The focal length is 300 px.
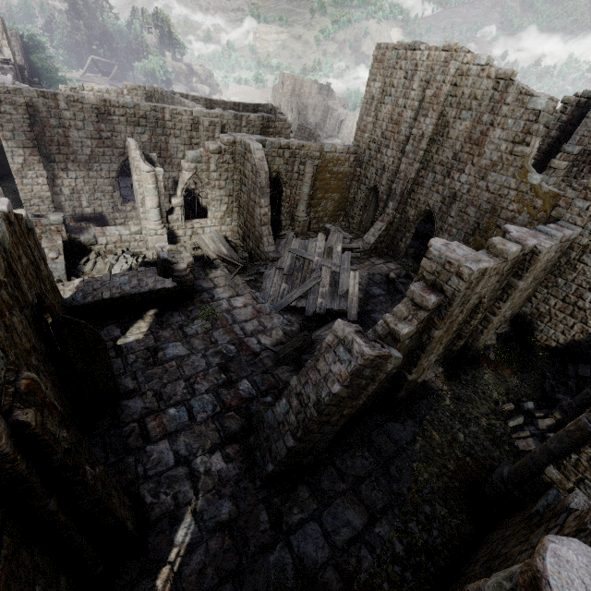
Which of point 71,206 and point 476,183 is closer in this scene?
point 476,183

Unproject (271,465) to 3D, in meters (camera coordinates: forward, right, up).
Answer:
(7.73, -0.62, -4.46)

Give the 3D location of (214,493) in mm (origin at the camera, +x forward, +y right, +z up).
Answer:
(7727, -2113, -5179)

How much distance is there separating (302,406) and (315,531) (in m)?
3.08

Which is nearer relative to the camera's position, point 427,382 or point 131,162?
point 427,382

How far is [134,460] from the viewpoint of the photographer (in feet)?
26.5

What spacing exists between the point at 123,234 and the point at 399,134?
1801cm

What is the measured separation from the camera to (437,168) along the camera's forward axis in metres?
17.7

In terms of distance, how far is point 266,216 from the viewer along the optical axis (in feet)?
55.1

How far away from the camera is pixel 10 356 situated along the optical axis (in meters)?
3.72

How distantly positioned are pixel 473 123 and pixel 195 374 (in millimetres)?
18410

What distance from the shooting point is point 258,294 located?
15219 millimetres

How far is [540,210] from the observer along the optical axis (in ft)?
46.1

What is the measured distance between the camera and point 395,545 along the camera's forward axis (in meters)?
7.48

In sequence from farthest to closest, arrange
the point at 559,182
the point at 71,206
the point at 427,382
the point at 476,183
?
the point at 559,182 > the point at 71,206 > the point at 476,183 > the point at 427,382

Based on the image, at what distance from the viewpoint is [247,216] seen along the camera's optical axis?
17.8m

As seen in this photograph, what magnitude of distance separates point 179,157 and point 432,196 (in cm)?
1624

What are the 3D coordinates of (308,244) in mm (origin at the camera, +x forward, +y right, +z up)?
(17312, 784, 3003)

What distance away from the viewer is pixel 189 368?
10789 millimetres

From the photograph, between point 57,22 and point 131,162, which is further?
point 57,22

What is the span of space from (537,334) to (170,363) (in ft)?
57.9

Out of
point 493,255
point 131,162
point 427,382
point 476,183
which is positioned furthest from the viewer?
point 476,183

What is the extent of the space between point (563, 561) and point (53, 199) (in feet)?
73.9
